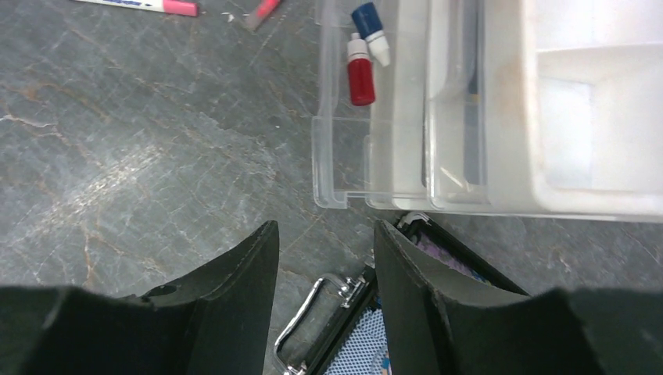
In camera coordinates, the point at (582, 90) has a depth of 17.7 cm.
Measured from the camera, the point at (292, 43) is 35.8 cm away.
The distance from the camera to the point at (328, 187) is 35.6 cm.
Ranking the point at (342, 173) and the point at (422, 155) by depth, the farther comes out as the point at (342, 173).
